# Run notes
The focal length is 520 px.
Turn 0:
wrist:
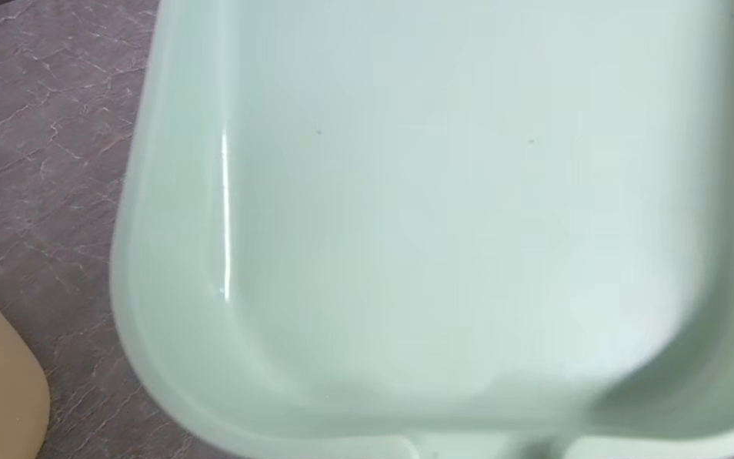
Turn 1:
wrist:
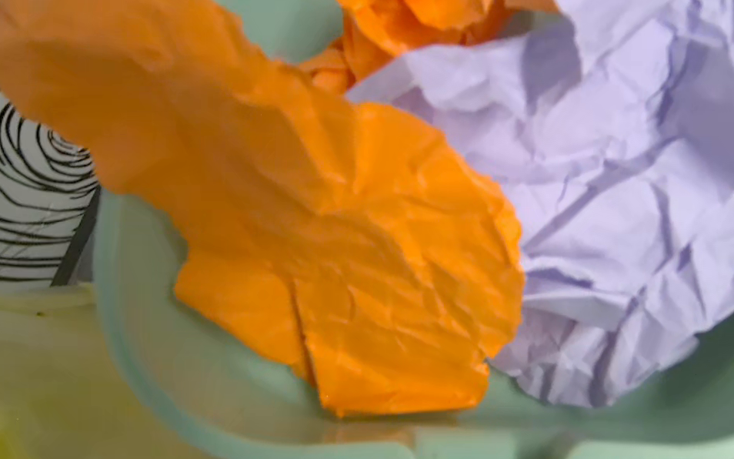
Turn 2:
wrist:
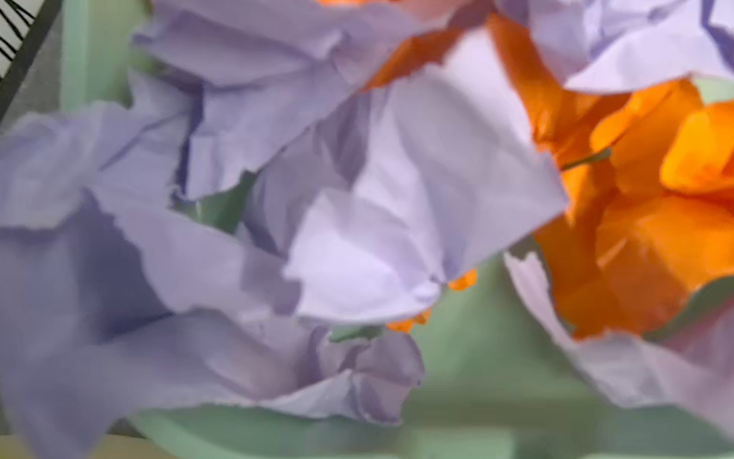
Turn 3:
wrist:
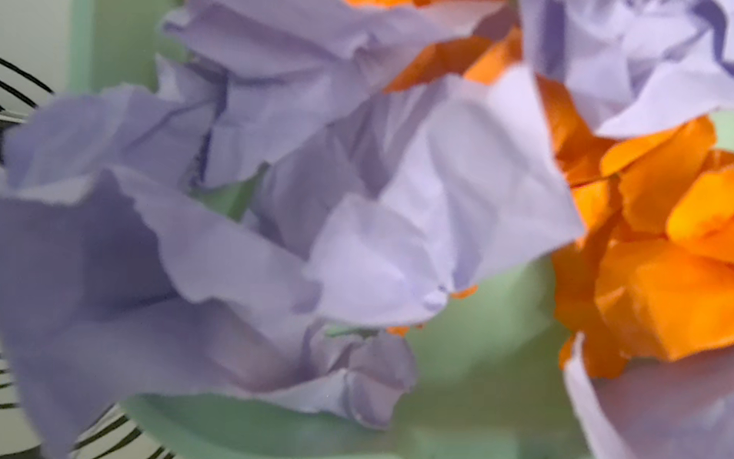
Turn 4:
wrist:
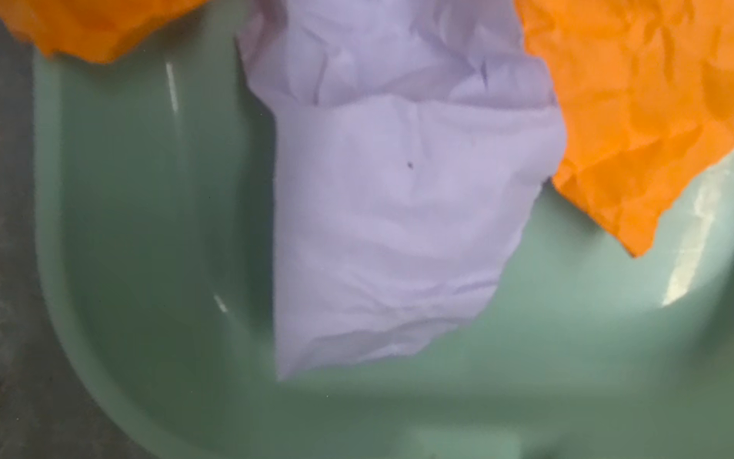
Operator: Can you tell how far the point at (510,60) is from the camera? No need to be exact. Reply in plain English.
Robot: Its depth is about 85mm.
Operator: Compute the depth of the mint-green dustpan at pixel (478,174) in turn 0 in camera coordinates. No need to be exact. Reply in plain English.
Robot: Close to 123mm.
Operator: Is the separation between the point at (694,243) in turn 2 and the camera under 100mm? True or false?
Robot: true
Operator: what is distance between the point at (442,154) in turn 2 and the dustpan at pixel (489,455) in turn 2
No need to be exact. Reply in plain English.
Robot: Roughly 46mm.
